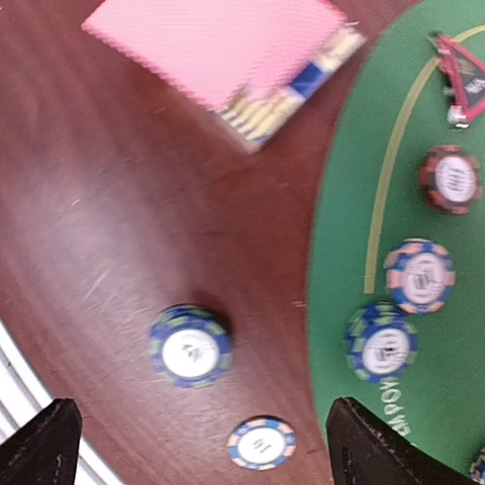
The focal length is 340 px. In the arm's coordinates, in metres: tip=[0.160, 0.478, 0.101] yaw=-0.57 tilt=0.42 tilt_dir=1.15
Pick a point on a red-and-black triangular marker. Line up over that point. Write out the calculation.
Red-and-black triangular marker: pixel (475, 88)
Going straight down, the gripper lands at: (214, 349)
Error right in the image ≈ 0.171 m
Error up in the image ≈ 0.148 m
Image right, in the arm's axes = (cos(yaw), sin(yaw)) = (cos(-0.57), sin(-0.57)) = (0.842, -0.540)
Image up, in the arm's axes = (-sin(yaw), cos(yaw)) = (0.540, 0.842)
Move = error right × image right + error up × image up = 0.171 × (0.842, -0.540) + 0.148 × (0.540, 0.842) = (0.224, 0.032) m
Goal = tip + move = (0.160, 0.478) + (0.224, 0.032) = (0.384, 0.510) m
Length of the move = √(0.224² + 0.032²) = 0.226 m
Lined up before moving (within 0.02 m)? 0.226 ≥ 0.02, so no
